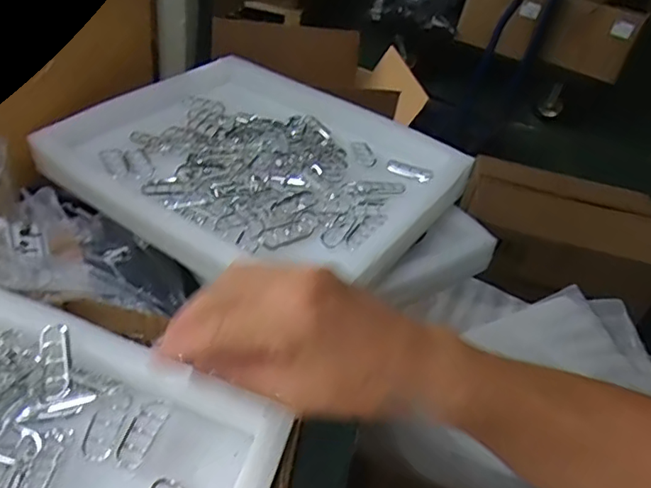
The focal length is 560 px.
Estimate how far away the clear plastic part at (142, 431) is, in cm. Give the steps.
Edge pixels: (160, 401), (121, 467)
True span ≈ 5.1 cm
Span in the image = √((160 − 121)² + (467 − 401)²) = 77 px
Depth = focal length × true span / span in the image = 560 × 5.1 / 77 = 37.1 cm
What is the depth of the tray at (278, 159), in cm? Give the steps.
Edge pixels: (36, 130), (383, 274)
True span ≈ 39.2 cm
Span in the image = √((383 − 36)² + (274 − 130)²) = 376 px
Depth = focal length × true span / span in the image = 560 × 39.2 / 376 = 58.4 cm
